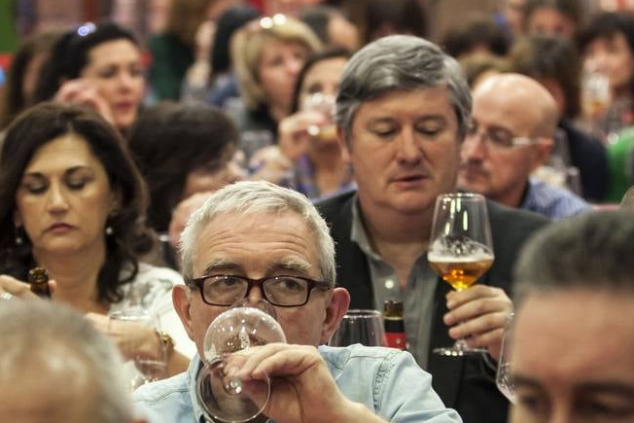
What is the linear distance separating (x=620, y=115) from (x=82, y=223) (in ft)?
18.3

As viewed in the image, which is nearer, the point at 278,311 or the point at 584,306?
the point at 584,306

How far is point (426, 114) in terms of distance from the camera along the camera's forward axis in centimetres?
515

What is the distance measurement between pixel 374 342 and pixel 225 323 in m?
0.91

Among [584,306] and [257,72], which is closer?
[584,306]

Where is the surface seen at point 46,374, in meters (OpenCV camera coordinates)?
(-0.29, 0.17, 2.00)

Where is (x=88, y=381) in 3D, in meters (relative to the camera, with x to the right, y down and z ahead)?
(-0.24, 0.18, 2.02)

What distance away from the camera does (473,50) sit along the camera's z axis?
10.2 meters

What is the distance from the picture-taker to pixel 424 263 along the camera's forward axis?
5.05m

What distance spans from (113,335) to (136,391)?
2.35ft

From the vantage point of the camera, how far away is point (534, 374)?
1907mm

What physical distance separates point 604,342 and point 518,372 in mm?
96

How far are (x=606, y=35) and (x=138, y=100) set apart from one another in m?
4.09

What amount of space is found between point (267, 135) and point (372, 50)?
10.0ft

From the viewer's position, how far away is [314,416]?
2969mm

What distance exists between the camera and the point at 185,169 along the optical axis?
628 cm

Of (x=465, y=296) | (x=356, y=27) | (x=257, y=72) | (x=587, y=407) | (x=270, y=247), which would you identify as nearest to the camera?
(x=587, y=407)

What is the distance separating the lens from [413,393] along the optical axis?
340cm

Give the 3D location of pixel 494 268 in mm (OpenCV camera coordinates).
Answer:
(461, 149, 4929)

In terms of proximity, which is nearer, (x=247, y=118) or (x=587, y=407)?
(x=587, y=407)

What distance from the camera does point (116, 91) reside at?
786cm

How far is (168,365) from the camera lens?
4569 millimetres

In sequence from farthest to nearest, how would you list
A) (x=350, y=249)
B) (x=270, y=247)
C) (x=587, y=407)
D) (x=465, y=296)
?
(x=350, y=249) > (x=465, y=296) > (x=270, y=247) > (x=587, y=407)
